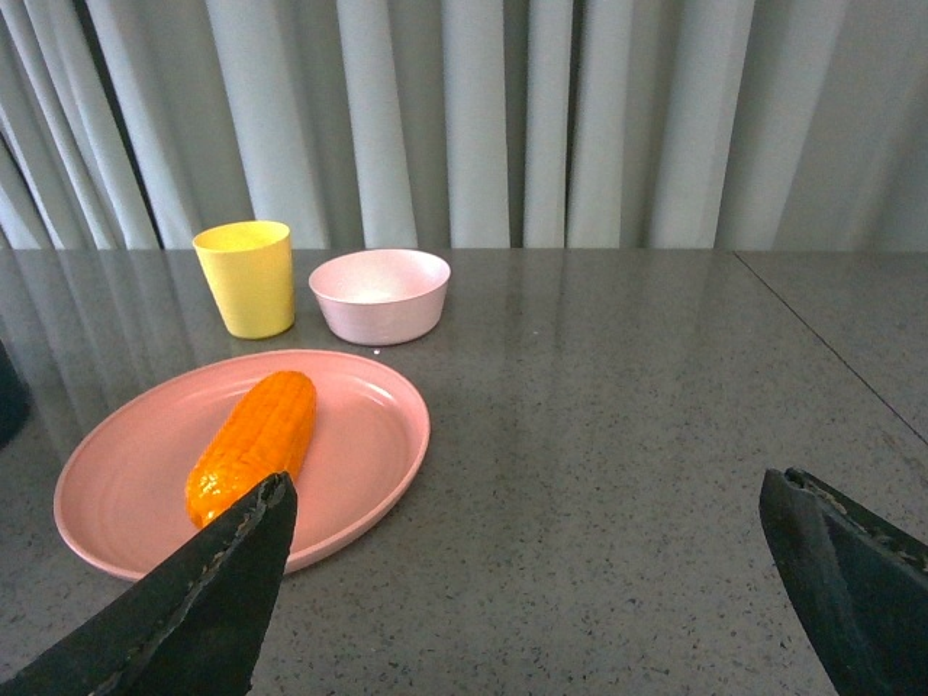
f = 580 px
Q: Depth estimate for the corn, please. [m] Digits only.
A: 0.299
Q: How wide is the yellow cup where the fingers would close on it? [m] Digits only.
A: 0.067
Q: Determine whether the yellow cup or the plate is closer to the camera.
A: plate
